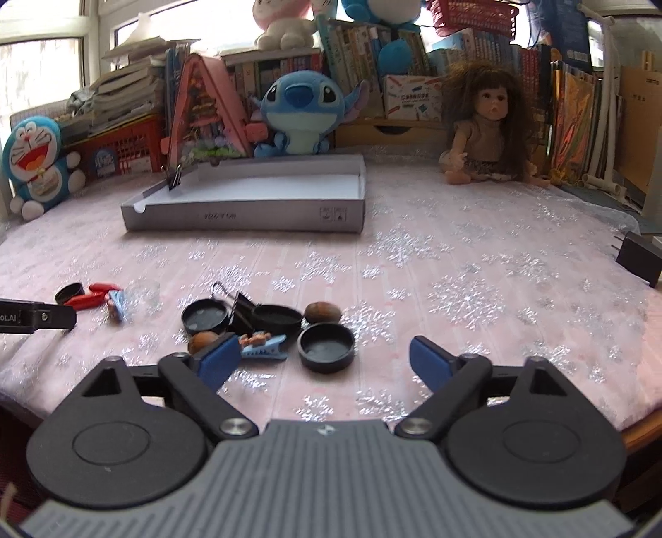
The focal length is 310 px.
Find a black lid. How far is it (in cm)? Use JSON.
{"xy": [327, 347], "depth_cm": 17.9}
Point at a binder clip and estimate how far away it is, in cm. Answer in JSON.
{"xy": [240, 302], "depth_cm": 19.6}
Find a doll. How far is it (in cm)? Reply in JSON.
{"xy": [484, 128], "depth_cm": 46.3}
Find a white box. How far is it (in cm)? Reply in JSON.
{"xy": [248, 215], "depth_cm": 30.9}
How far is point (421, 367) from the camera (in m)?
0.119
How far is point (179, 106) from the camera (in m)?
0.457
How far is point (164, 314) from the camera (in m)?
0.205
